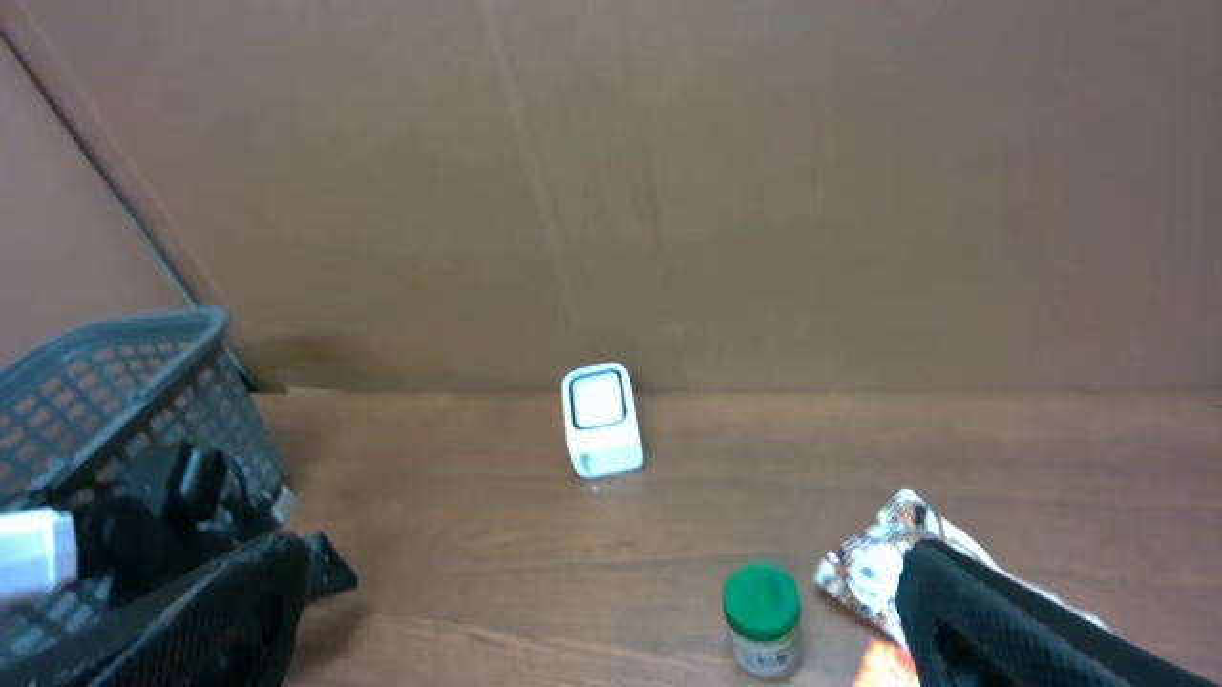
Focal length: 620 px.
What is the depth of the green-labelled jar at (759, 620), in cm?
51.0
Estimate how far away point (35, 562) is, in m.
0.42
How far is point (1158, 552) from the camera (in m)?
0.57
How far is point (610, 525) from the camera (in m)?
0.73
